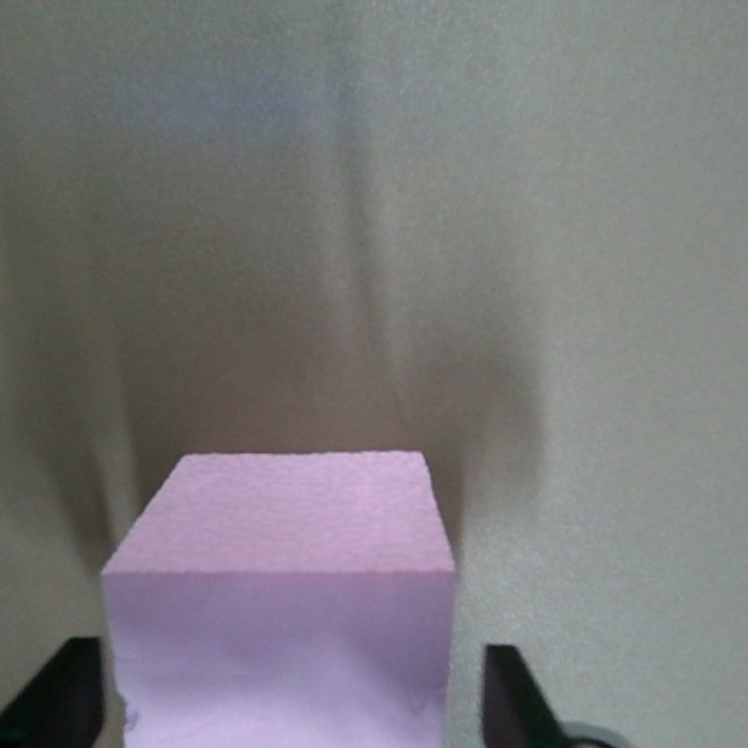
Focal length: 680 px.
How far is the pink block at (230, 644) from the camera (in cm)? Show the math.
Physical span ≈ 5.4 cm
Endpoints: (110, 644), (450, 644)
Span in the image = 450 - 110 = 340 px
Depth = focal length * physical span / span in the image = 680 * 5.4 / 340 = 10.8 cm
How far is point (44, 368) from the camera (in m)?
0.163
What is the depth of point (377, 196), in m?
0.150
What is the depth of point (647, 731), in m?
0.187
